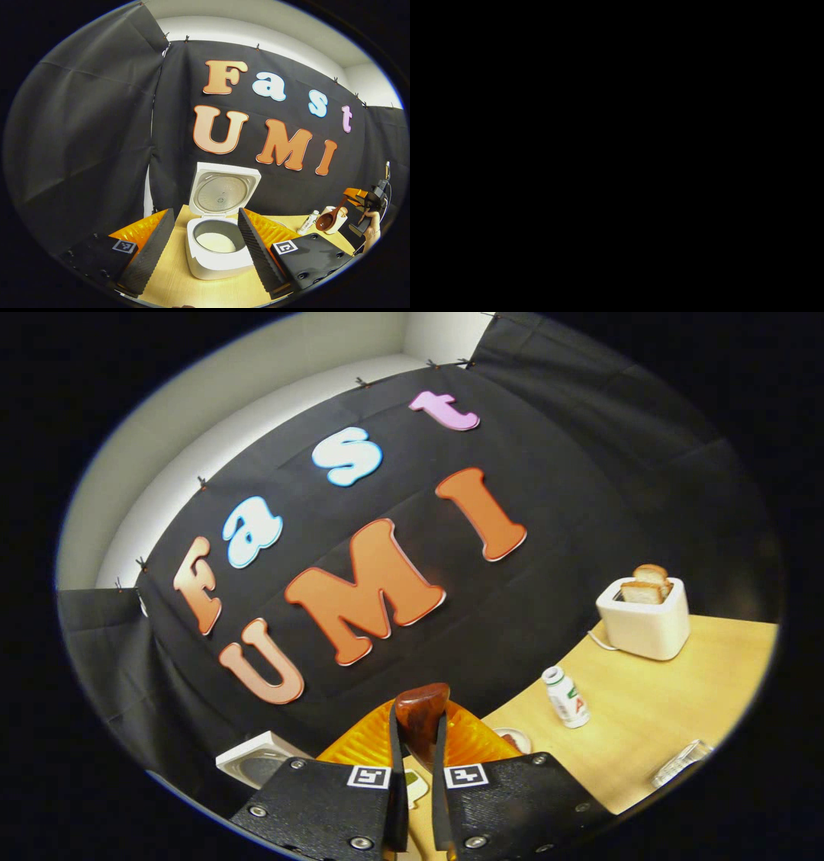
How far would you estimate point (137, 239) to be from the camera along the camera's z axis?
0.079 meters

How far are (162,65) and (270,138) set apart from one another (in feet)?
3.033

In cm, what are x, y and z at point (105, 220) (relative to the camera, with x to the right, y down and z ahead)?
(-51.1, 38.2, 47.5)

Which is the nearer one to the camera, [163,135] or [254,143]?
[254,143]

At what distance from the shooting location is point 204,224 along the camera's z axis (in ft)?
1.528

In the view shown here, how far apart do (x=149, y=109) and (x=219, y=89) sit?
0.458 m

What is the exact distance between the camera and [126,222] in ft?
2.210

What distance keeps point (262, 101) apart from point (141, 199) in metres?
1.144

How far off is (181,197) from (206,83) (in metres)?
0.944

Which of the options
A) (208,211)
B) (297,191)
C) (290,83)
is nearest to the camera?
(208,211)

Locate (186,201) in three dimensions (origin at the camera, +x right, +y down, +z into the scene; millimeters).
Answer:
(-148, 426, 1014)

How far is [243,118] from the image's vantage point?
2.506ft

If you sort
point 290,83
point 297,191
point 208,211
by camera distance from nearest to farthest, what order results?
point 208,211
point 290,83
point 297,191

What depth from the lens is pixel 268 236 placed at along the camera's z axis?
8.2 centimetres

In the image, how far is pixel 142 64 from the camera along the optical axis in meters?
0.547

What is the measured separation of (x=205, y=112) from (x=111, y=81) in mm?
574

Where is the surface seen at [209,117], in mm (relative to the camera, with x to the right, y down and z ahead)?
(24, -252, 805)

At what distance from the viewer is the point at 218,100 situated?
77.4 cm

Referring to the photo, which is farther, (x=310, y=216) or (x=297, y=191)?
(x=297, y=191)

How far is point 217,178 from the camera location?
434mm

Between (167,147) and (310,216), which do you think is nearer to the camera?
(310,216)

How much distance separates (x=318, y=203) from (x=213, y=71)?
1.389 meters

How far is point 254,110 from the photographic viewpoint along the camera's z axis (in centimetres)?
74.9
